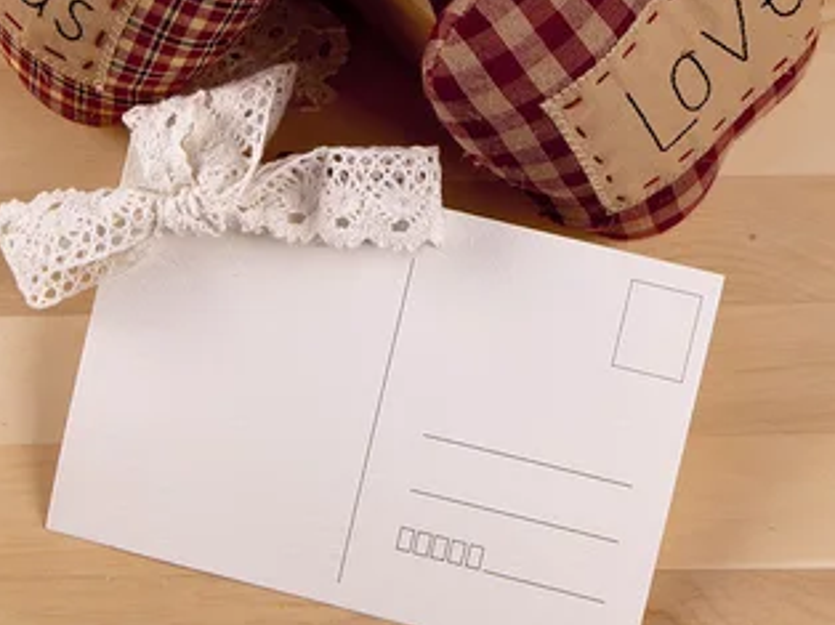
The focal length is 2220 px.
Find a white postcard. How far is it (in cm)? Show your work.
Position in the image: (400, 426)
Edges: (75, 405), (682, 448)
Apparent size = sqrt((682 - 75)^2 + (448 - 405)^2) = 609 px
True size: about 15.0 cm
Depth = focal length * true size / apparent size = 2220 * 15.0 / 609 = 54.7 cm
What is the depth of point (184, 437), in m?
0.551
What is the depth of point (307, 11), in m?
0.565
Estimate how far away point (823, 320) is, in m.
0.564
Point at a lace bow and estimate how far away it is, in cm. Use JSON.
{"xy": [219, 192], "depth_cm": 53.1}
